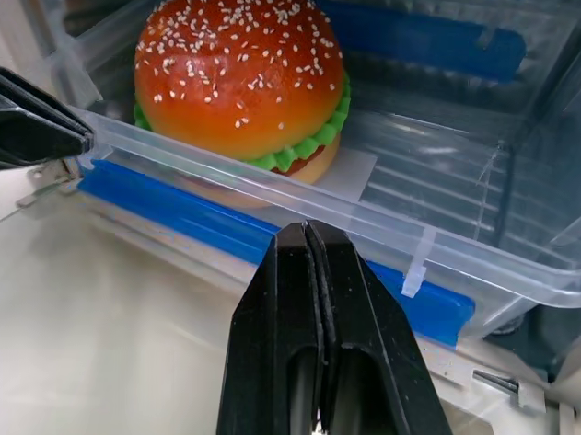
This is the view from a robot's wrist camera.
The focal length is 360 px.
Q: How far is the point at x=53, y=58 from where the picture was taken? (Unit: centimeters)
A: 16.5 centimeters.
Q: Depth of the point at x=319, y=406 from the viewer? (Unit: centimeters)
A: 6.0 centimeters.
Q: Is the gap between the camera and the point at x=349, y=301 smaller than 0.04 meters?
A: No.
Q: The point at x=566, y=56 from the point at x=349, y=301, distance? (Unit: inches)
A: 8.3 inches.
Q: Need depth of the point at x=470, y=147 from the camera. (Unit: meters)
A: 0.229 meters.
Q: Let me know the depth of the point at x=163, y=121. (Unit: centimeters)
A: 16.3 centimeters.
